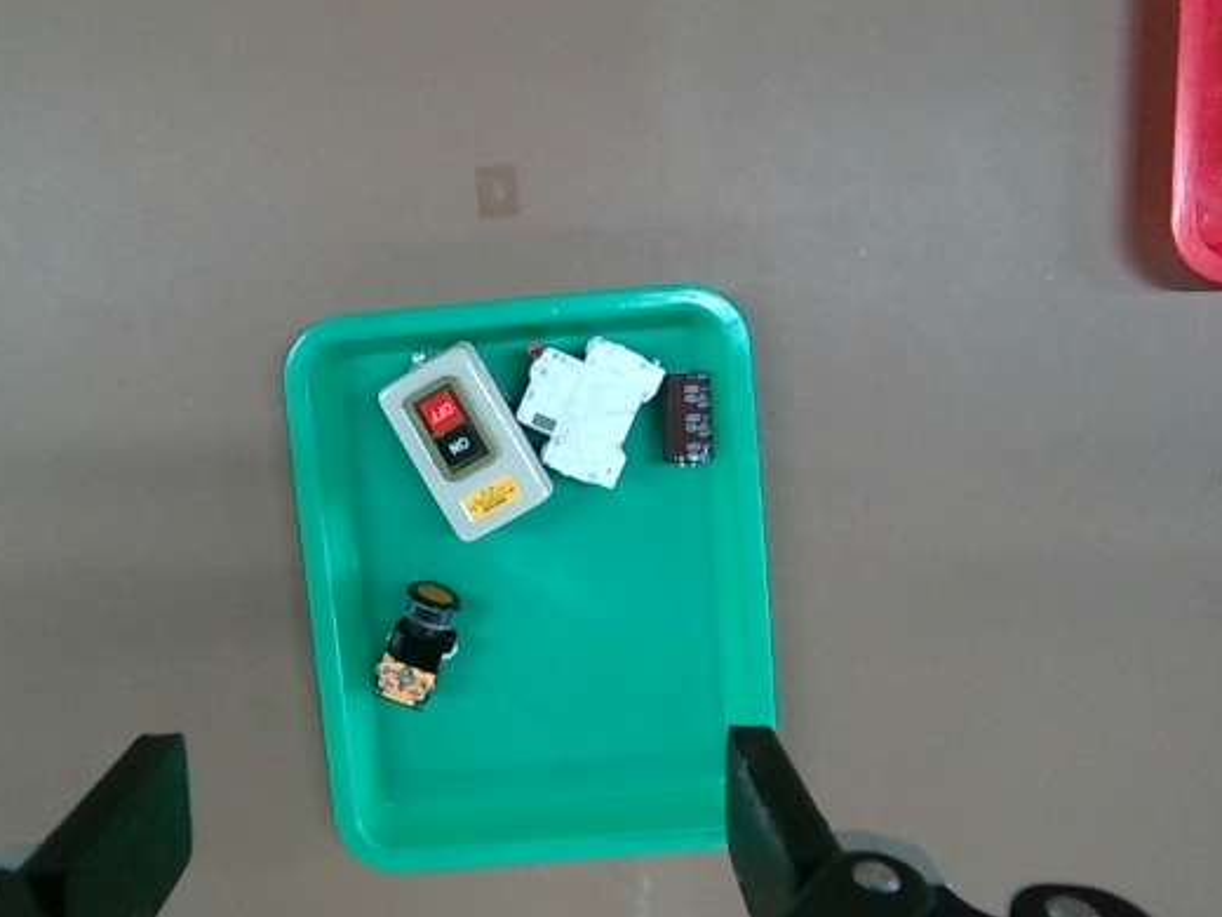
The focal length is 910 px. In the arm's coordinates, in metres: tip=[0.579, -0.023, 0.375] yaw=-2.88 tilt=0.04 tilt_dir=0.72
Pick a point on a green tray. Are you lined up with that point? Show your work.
Green tray: pixel (567, 739)
Going straight down, the gripper lands at: (522, 454)
Offset right in the picture ≈ 0.023 m
Offset up in the picture ≈ -0.185 m
Picture right, in the arm's axes = (cos(yaw), sin(yaw)) = (cos(-2.88), sin(-2.88)) = (-0.966, -0.259)
Picture up, in the arm's axes = (-sin(yaw), cos(yaw)) = (0.259, -0.966)
Move = offset right × picture right + offset up × picture up = 0.023 × (-0.966, -0.259) + (-0.185) × (0.259, -0.966) = (-0.070, 0.173) m
Goal = tip + move = (0.579, -0.023) + (-0.070, 0.173) = (0.509, 0.150) m
Distance to move = √((-0.070)² + 0.173²) = 0.187 m
Lined up (within 0.02 m)? 0.187 ≥ 0.02, so no
